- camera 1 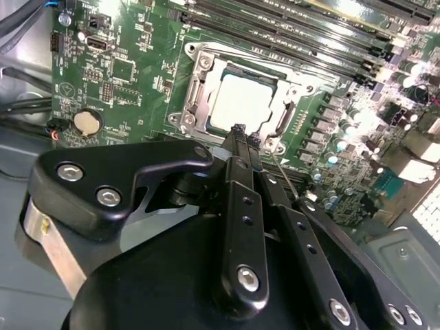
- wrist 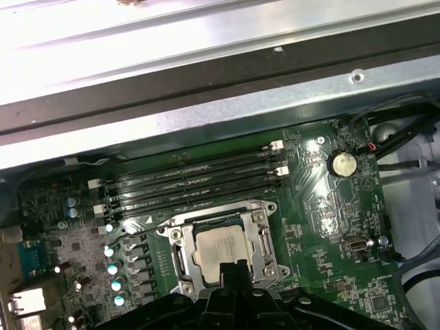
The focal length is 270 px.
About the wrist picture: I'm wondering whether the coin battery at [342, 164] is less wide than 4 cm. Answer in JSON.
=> {"estimate": true}
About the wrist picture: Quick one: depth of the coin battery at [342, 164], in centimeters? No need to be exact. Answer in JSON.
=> {"estimate_cm": 22}
